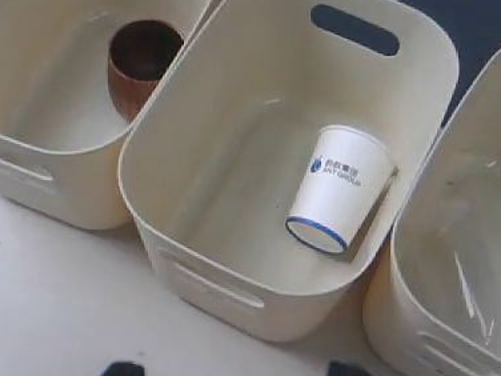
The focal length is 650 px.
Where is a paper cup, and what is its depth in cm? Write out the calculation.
Location: (351, 168)
Edge pixels: (310, 245), (366, 133)
Size in the image = √((366 - 310)² + (245 - 133)²) = 125 px
Real size ≈ 10.0 cm
Depth = focal length · real size / size in the image = 650 · 10.0 / 125 = 52.0 cm
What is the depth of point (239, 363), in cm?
51.6
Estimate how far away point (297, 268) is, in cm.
54.6
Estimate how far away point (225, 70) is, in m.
0.530
